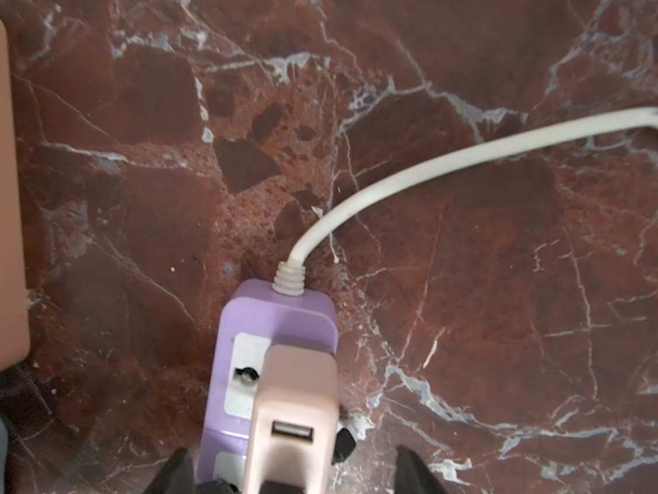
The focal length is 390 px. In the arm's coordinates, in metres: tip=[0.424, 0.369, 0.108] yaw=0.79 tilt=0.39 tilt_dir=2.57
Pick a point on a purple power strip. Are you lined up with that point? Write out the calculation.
Purple power strip: at (263, 319)
Where the gripper would land: (299, 418)
Offset right in the picture ≈ -0.018 m
Offset up in the picture ≈ 0.015 m
Picture right, in the arm's axes = (cos(yaw), sin(yaw)) = (cos(0.79), sin(0.79)) = (0.704, 0.710)
Picture up, in the arm's axes = (-sin(yaw), cos(yaw)) = (-0.710, 0.704)
Move = offset right × picture right + offset up × picture up = -0.018 × (0.704, 0.710) + 0.015 × (-0.710, 0.704) = (-0.023, -0.002) m
New position = tip + move = (0.424, 0.369) + (-0.023, -0.002) = (0.401, 0.367) m
Length of the move = √((-0.023)² + (-0.002)²) = 0.023 m
Lined up (within 0.02 m)? 0.023 ≥ 0.02, so no
